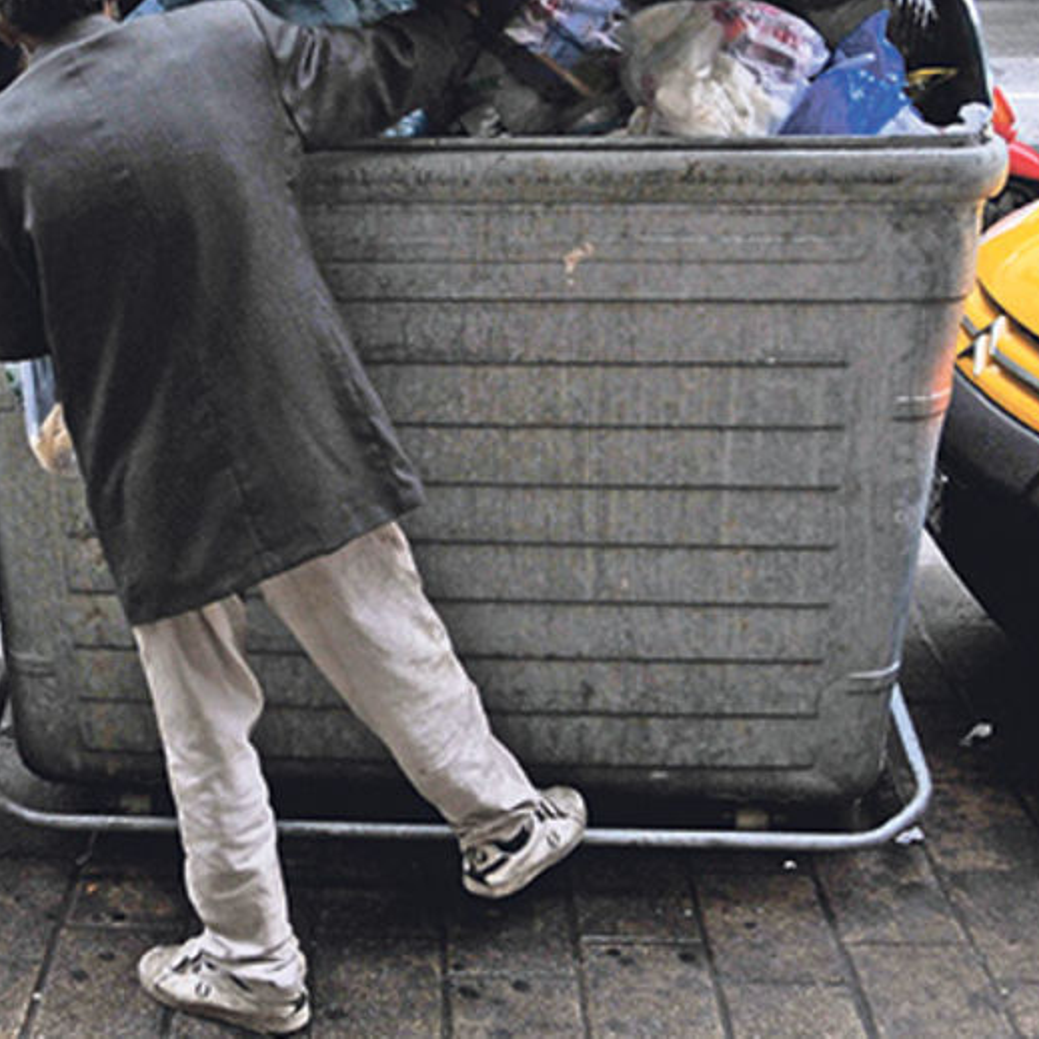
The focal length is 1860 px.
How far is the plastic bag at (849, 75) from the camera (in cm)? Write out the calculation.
Endpoints: (780, 128), (927, 128)
Actual span ≈ 23.0 cm
Apparent span = 927 - 780 = 147 px
Distance from the camera = focal length * actual span / apparent span = 1860 * 23.0 / 147 = 291.0 cm
